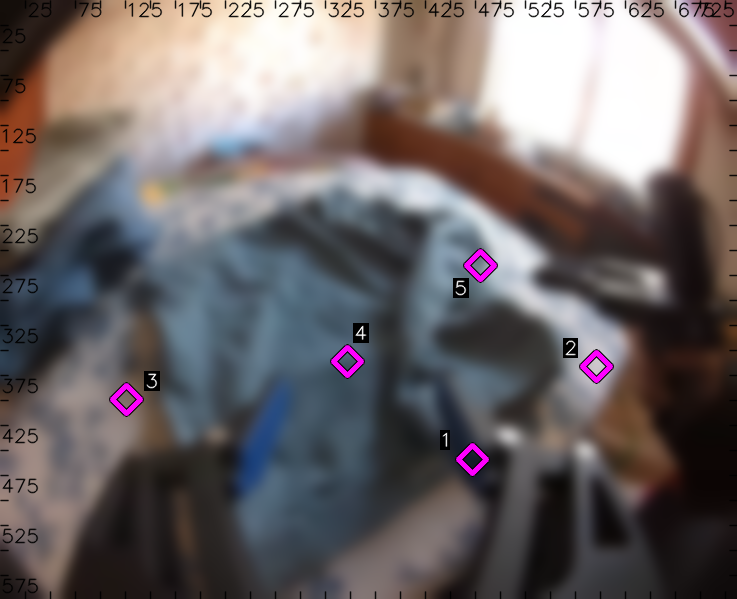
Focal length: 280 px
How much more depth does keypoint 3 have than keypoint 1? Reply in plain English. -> The depth gap between keypoint 1 and the farther keypoint 3 is 5.6 centimeters.
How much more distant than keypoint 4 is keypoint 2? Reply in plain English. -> The distance from the camera to keypoint 2 minus the distance to keypoint 4 comes out to 2.9 centimeters.
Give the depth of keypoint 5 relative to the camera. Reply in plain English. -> In camera coordinates, keypoint 5 has a depth of 26.8 centimeters.
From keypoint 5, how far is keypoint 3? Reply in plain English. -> The real-world distance between keypoint 5 and keypoint 3 is approximately 31.7 centimeters.
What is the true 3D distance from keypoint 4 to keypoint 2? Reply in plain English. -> A string stretched from keypoint 4 to keypoint 2 would measure 22.9 centimeters.
